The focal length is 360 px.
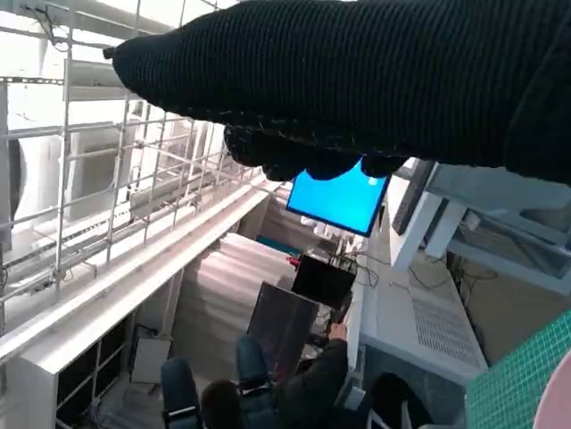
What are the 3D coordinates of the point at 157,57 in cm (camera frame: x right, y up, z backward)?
(-2.4, 3.0, -6.9)

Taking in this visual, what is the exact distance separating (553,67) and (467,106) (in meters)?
0.010

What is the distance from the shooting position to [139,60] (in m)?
0.070

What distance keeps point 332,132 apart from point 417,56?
1.7 cm

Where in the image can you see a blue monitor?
(344,199)

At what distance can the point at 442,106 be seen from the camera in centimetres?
5.3

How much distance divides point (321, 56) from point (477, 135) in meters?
0.027

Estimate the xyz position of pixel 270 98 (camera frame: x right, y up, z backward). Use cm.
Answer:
(-0.2, 2.0, -6.2)

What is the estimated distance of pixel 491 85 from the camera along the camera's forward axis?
0.050 m

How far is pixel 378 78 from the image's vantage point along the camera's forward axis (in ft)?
0.181

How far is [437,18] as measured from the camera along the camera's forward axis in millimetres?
52

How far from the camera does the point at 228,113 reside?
68 millimetres

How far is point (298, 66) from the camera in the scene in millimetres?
58

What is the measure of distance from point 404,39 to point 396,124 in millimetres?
12

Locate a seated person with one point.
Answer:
(295,388)

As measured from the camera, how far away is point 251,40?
0.197ft
